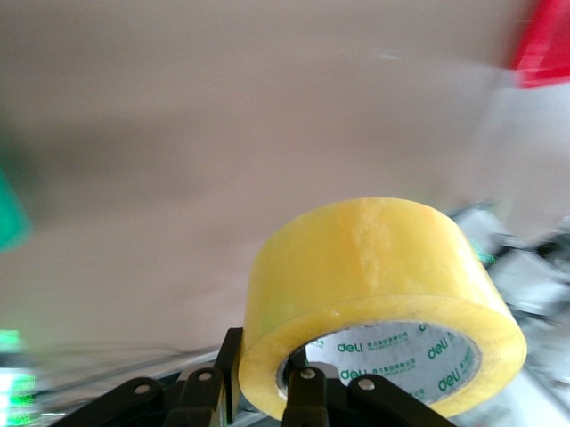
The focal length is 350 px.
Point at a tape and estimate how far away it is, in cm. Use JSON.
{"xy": [372, 282], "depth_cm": 10.7}
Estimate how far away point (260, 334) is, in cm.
11.9
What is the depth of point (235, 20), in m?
0.38
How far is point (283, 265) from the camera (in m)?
0.13
